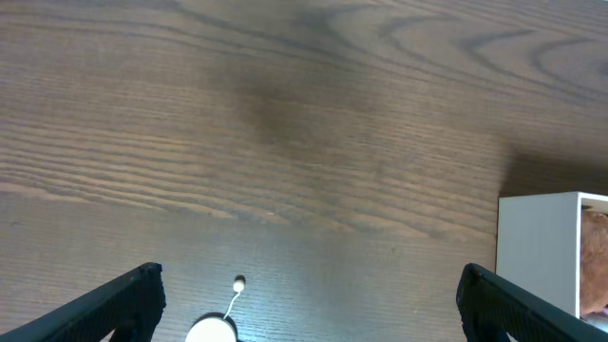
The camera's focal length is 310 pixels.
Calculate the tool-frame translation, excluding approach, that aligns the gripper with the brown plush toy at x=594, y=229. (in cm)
Move 27.3 cm to the right and 10.4 cm down.

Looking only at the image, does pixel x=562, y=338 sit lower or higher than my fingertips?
Pixel x=562, y=338 is lower in the image.

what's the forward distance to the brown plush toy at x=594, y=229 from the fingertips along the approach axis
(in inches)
6.5 in in the pointing direction.

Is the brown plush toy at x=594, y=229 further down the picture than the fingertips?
No.

